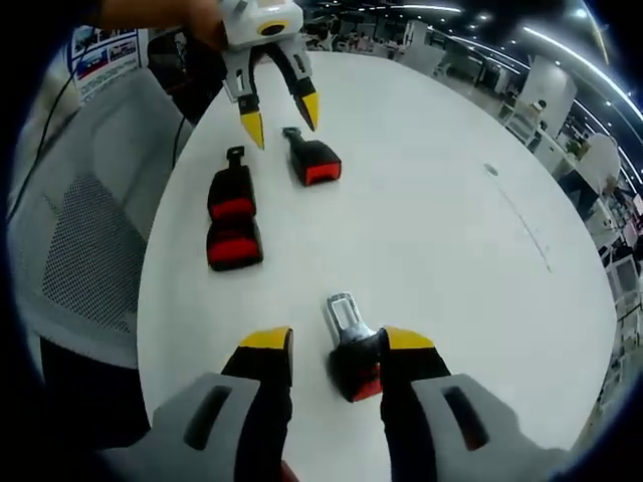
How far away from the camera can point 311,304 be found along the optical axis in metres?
0.179

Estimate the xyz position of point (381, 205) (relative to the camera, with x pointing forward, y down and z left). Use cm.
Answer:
(25.7, -4.4, -6.7)

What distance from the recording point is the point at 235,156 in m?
0.262

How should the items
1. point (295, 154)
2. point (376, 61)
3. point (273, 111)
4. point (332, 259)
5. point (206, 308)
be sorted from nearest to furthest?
point (206, 308)
point (332, 259)
point (295, 154)
point (273, 111)
point (376, 61)

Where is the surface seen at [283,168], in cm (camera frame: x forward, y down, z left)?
(27.5, -9.9, 6.0)

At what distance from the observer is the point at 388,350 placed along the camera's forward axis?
0.088 metres

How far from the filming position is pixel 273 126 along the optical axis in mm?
337

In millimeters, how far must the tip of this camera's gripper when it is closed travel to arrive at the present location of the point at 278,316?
63

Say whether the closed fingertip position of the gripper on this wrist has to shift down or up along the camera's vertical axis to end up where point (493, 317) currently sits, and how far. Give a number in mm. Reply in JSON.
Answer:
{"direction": "down", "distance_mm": 30}

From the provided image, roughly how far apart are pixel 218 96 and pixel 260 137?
40.8 cm

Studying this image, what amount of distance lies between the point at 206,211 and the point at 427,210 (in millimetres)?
282

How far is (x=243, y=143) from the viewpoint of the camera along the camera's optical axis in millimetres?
300

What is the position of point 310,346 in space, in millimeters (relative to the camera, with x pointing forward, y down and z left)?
(157, 86, 13)

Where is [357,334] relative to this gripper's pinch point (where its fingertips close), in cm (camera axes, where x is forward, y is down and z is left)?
(2.7, 1.1, -1.9)

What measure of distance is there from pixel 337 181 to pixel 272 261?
0.138 meters

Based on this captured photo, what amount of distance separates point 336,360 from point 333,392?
2.7 centimetres

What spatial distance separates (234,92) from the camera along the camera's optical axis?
0.563 ft

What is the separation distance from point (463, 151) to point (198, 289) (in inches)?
20.63

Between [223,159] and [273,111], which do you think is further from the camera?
[273,111]

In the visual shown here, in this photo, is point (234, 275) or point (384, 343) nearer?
point (384, 343)

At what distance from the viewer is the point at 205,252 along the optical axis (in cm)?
19.4

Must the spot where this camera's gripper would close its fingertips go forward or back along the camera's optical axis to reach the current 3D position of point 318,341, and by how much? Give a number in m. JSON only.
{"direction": "forward", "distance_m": 0.035}

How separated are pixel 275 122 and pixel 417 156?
0.263m

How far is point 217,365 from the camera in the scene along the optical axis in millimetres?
136

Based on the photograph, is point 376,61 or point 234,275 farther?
point 376,61

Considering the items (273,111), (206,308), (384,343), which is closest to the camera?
(384,343)

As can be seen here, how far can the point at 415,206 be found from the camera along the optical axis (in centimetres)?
26.4
